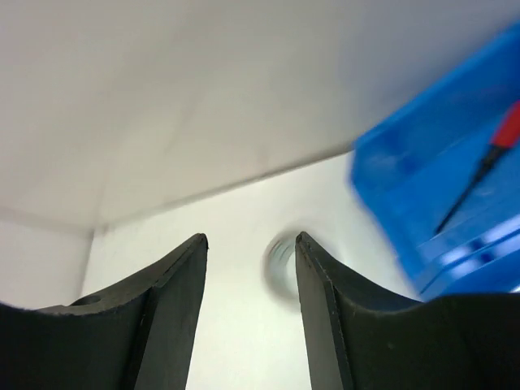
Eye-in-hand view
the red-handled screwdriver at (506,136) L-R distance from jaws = Right: 10.8 inches
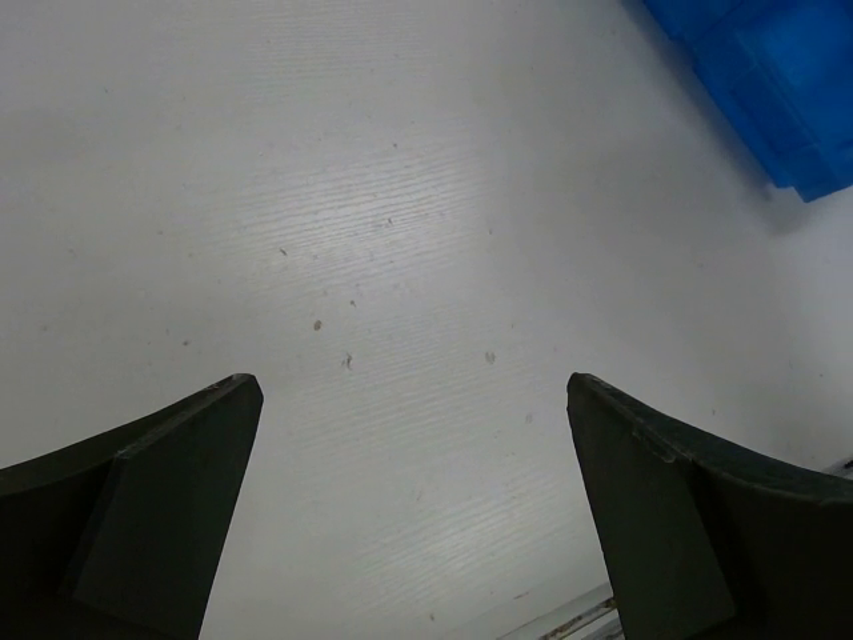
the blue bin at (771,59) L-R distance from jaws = Right: 9.7 inches
